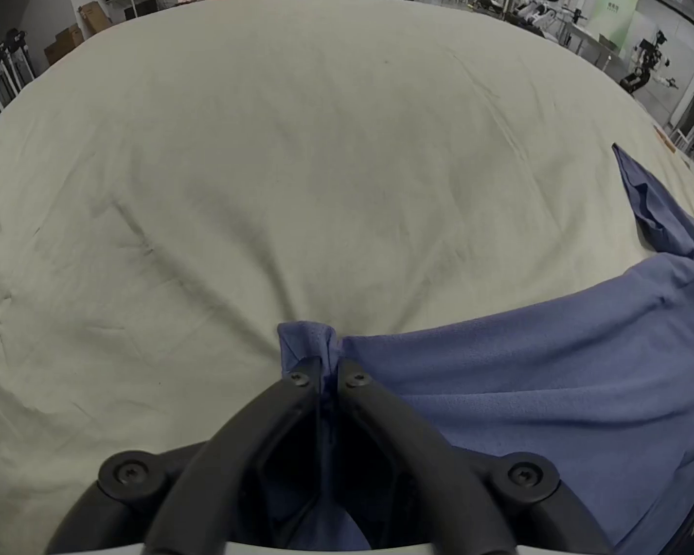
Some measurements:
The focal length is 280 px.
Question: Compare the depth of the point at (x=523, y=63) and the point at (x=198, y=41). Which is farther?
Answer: The point at (x=523, y=63).

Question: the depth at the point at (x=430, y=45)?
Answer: 27.0 centimetres.

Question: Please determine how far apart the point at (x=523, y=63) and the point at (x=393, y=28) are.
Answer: 22.7 centimetres.

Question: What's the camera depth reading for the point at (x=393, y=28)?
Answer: 28.6 centimetres.

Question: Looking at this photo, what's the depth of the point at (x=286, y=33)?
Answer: 25.1 centimetres.

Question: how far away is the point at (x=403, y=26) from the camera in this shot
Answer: 29.5 centimetres.

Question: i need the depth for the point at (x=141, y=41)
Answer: 25.7 centimetres.

